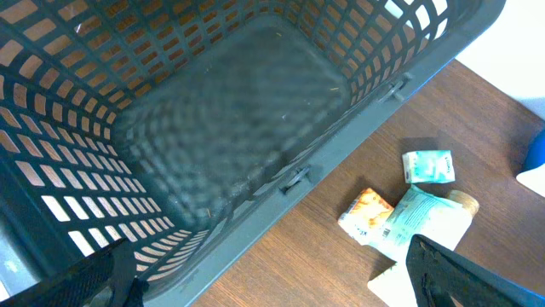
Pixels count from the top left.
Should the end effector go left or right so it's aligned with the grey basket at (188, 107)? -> left
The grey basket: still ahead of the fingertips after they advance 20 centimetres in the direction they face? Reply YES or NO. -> YES
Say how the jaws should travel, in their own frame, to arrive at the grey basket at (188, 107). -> 12.9 centimetres to the left, 4.8 centimetres down, 33.4 centimetres forward
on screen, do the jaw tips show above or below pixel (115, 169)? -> below
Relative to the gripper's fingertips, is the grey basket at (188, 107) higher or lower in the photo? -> higher
